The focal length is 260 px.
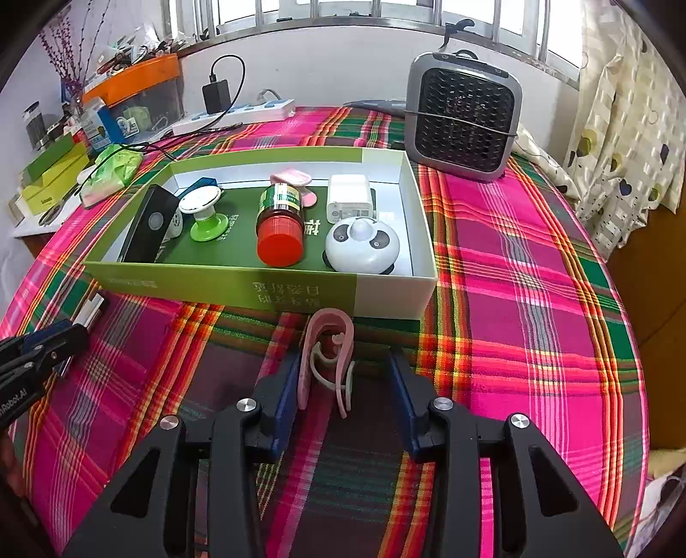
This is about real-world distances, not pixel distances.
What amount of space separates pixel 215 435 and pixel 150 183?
9.62 inches

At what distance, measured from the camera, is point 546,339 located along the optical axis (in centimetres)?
12.9

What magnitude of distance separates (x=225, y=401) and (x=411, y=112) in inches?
11.09

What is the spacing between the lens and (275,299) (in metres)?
0.134

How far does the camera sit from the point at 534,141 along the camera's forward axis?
33.0cm

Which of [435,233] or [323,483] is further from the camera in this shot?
[435,233]

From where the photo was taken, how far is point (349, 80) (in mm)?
475

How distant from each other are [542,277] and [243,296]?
21.0 centimetres

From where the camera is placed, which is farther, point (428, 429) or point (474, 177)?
point (474, 177)

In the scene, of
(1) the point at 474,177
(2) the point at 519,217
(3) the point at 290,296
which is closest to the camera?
(3) the point at 290,296

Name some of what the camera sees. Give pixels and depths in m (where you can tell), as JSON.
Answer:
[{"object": "green packet", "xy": [112, 170]}, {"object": "white power strip", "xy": [240, 115], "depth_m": 0.370}, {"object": "green box", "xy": [223, 292], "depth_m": 0.133}, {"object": "pink clip", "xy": [327, 351], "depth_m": 0.122}, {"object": "grey heater", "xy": [464, 122], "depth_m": 0.194}]

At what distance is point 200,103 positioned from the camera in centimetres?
52.9

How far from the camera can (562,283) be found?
0.157 meters

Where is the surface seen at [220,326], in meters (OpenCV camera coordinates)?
(-0.069, 0.022, 0.139)

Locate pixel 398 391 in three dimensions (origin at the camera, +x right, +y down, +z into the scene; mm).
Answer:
(21, 38, 90)

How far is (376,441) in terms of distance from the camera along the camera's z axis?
0.103 metres

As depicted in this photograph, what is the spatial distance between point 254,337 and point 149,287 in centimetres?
8.1

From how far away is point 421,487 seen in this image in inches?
3.45
